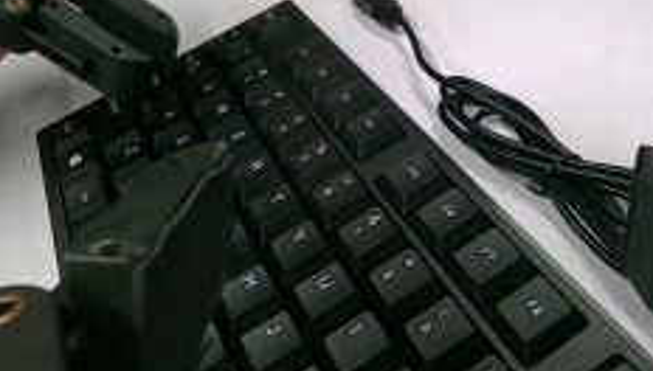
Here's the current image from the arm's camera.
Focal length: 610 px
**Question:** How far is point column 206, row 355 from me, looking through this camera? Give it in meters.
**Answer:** 0.171 meters

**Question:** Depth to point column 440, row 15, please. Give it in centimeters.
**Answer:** 27.9 centimeters

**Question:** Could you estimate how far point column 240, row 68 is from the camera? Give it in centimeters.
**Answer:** 25.4 centimeters

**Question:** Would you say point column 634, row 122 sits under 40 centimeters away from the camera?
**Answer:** yes

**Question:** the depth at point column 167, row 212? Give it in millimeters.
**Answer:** 74 millimeters

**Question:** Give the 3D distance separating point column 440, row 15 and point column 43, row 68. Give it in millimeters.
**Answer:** 215 millimeters

